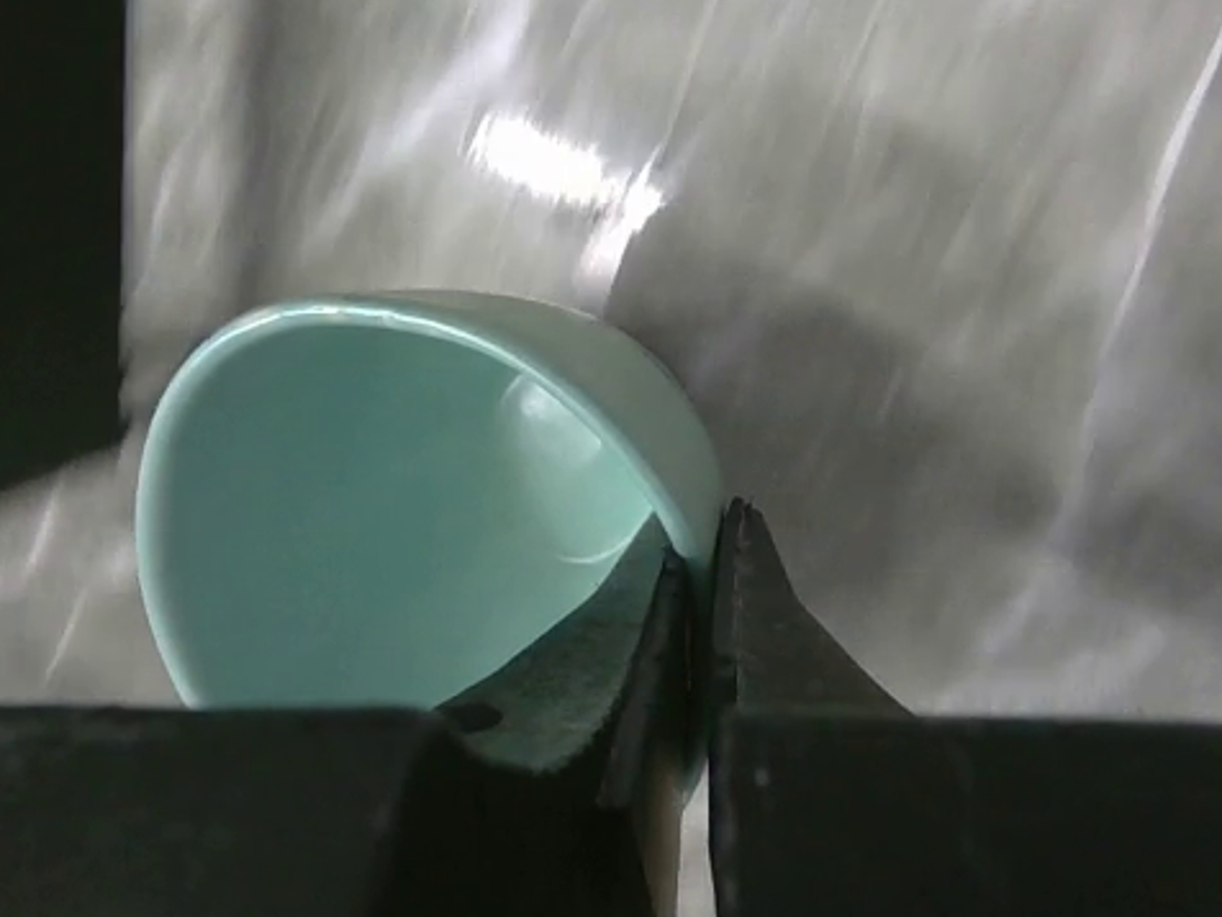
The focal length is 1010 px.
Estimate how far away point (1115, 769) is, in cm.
3.2
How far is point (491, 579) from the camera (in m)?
0.18
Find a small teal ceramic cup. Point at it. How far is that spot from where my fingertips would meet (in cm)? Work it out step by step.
Where the fingertips would meet: pixel (707, 529), depth: about 14.9 cm
Small teal ceramic cup: pixel (391, 484), depth: about 16.6 cm
Ahead = object depth - fingertip depth = 16.6 - 14.9 = 1.7 cm
Right of the fingertips: about -5.3 cm
Down from the fingertips: about -0.5 cm
Distance = sqrt(ahead^2 + right^2 + down^2) = sqrt(1.7^2 + (-5.3)^2 + (-0.5)^2) = 5.6 cm
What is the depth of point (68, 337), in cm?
19.8
